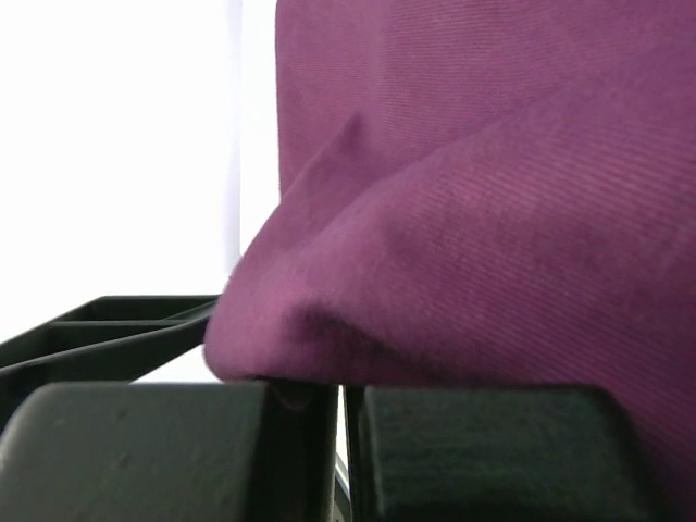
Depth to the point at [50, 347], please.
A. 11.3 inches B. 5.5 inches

B

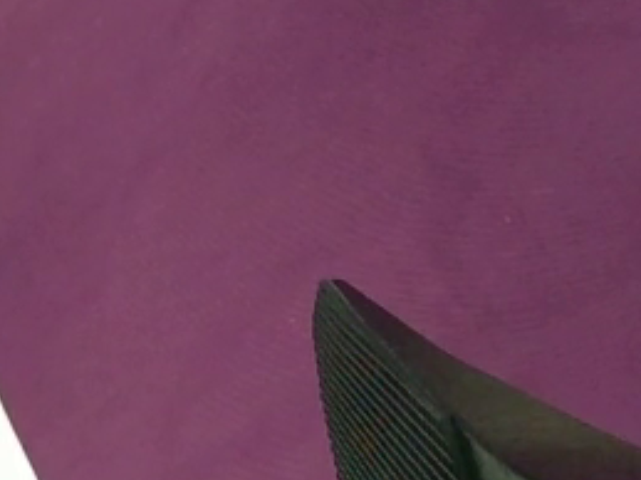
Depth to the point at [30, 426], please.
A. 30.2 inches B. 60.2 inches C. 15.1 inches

C

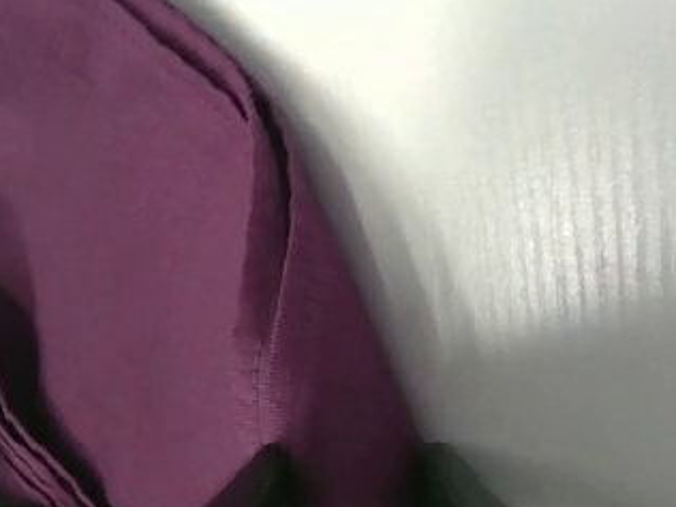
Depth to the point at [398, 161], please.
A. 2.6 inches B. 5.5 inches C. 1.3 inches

B

